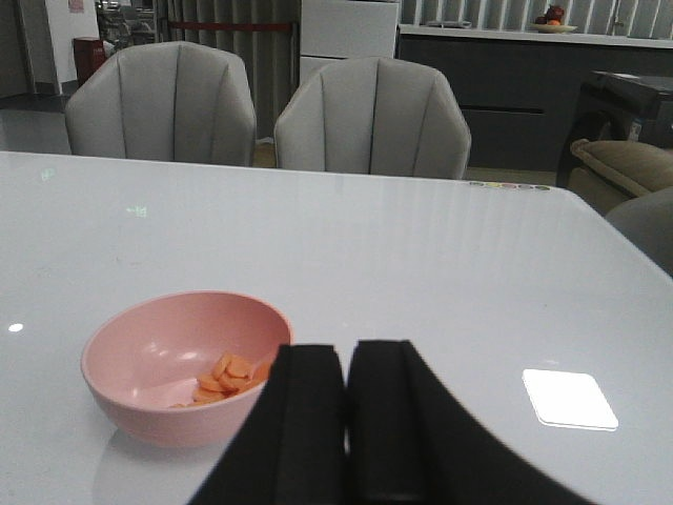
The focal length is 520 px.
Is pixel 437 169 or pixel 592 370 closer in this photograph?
pixel 592 370

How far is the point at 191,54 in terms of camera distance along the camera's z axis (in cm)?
137.5

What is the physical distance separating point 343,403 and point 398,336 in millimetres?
378

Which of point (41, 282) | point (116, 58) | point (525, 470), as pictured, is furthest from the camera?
point (116, 58)

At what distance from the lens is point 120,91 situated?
4.439 ft

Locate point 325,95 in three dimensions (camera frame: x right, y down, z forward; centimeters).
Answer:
(-2.0, -36.6, 130.7)

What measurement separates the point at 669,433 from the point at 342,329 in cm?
25.8

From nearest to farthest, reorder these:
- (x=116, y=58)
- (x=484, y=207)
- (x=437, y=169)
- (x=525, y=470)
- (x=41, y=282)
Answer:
1. (x=525, y=470)
2. (x=41, y=282)
3. (x=484, y=207)
4. (x=437, y=169)
5. (x=116, y=58)

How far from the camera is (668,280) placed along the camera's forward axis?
596 mm

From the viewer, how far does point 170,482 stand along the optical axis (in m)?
0.313

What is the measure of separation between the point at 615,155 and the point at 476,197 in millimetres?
872

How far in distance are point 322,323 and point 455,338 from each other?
0.399 feet

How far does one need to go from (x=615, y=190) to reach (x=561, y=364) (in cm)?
115.1

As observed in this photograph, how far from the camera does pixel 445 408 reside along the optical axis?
87 millimetres

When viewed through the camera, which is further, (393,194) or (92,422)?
(393,194)

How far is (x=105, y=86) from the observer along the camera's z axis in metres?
1.327

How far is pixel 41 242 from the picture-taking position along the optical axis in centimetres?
60.7

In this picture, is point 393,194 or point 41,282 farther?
point 393,194

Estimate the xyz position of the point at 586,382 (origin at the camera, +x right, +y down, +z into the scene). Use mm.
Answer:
(203, 114, 420)

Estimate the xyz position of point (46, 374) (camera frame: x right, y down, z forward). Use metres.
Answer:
(-0.217, 0.101, 0.396)

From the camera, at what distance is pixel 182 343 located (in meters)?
0.395

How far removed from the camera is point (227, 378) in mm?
370

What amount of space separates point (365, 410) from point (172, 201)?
0.705 metres
